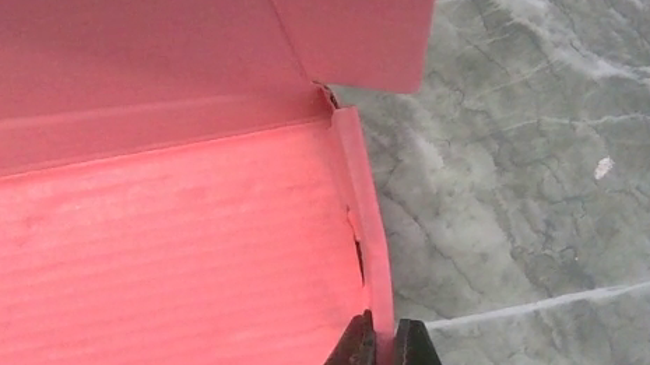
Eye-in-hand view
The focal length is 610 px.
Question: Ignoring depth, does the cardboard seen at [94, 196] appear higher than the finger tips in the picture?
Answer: Yes.

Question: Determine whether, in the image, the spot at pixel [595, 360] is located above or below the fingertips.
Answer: In the image, the spot at pixel [595, 360] is below the fingertips.

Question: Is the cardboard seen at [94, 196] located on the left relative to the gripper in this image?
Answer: yes

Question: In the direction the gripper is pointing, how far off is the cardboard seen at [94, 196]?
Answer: 0.7 inches in the pointing direction.

